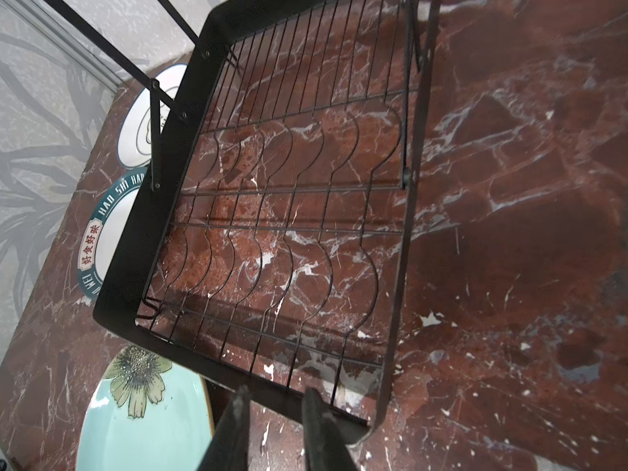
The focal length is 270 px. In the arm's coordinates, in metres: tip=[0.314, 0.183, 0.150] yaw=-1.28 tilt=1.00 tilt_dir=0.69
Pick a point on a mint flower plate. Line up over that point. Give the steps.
Mint flower plate: pixel (145, 432)
Where the gripper would land: (370, 387)
Offset right in the picture ≈ -0.236 m
Offset up in the picture ≈ -0.045 m
Picture right, in the arm's axes = (cos(yaw), sin(yaw)) = (cos(-1.28), sin(-1.28)) = (0.287, -0.958)
Picture up, in the arm's axes = (-sin(yaw), cos(yaw)) = (0.958, 0.287)
Move = offset right * picture right + offset up * picture up = -0.236 * (0.287, -0.958) + (-0.045) * (0.958, 0.287) = (-0.111, 0.213) m
Goal = tip + move = (0.314, 0.183) + (-0.111, 0.213) = (0.203, 0.396) m
Length of the move = sqrt((-0.111)^2 + 0.213^2) = 0.240 m
Lined up to begin with (within 0.02 m)? 0.240 >= 0.02, so no
